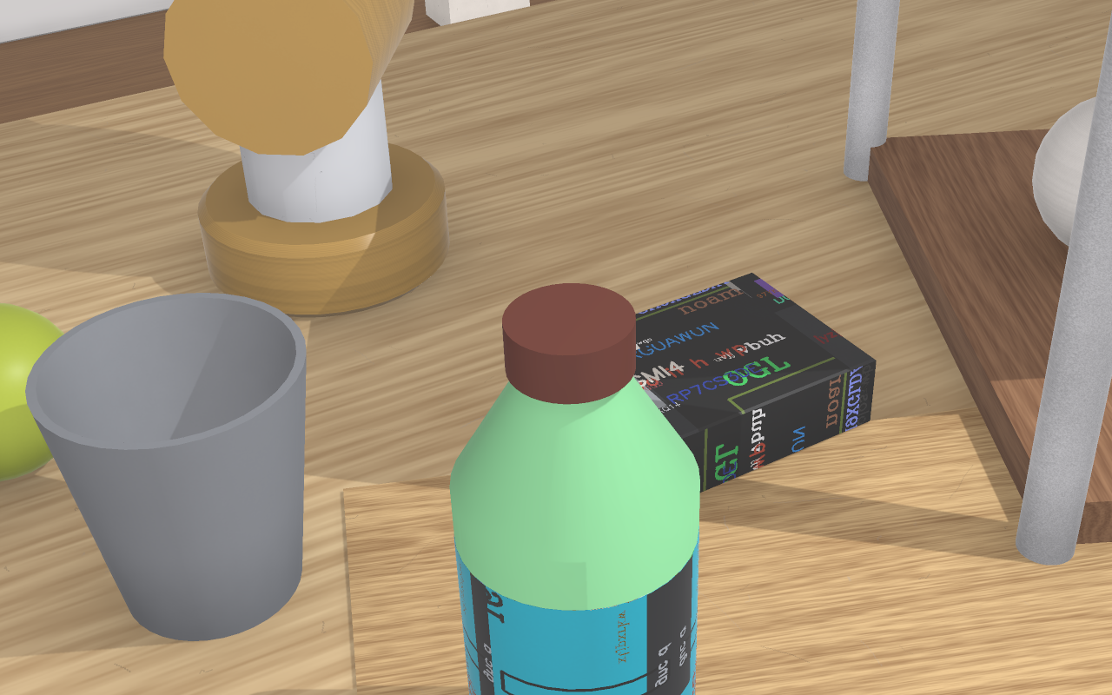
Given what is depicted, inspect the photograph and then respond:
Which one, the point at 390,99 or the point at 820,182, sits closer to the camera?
the point at 820,182

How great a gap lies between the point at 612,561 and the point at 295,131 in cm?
30.0

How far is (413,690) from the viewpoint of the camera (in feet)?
1.447

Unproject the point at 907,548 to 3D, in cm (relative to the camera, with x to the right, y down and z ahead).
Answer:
(11.5, 6.6, 48.5)

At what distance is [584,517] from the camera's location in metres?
0.331

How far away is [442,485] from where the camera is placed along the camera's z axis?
1.709ft

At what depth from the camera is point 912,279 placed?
627 millimetres

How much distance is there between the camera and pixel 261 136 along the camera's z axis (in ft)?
1.902

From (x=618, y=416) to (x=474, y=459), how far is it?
37mm

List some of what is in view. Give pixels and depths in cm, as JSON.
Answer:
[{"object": "cup", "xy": [195, 496], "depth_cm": 42.1}, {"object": "box", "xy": [749, 376], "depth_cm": 52.0}]

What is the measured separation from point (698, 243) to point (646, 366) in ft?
0.476

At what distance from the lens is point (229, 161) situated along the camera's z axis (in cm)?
74.4

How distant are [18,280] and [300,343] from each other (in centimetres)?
26.3

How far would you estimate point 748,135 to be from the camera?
0.747m

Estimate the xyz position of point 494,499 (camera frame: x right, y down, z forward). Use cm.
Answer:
(-1.4, 3.5, 33.7)

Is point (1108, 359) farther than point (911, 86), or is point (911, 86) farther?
point (911, 86)

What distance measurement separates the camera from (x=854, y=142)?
69.1cm

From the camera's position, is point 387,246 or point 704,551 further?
point 387,246
